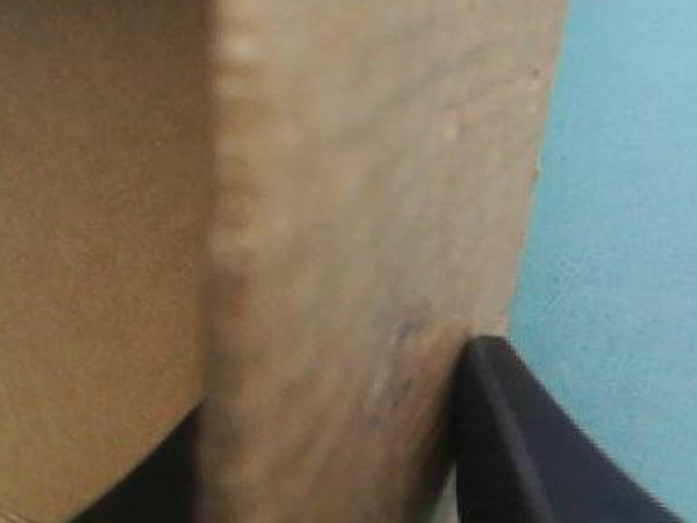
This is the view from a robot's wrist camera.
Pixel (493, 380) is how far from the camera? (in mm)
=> 105
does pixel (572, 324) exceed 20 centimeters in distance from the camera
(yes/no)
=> yes
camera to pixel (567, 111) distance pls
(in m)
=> 0.506
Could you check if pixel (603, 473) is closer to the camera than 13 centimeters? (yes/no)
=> yes
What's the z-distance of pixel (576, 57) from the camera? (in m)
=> 0.519
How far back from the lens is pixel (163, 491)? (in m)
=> 0.083
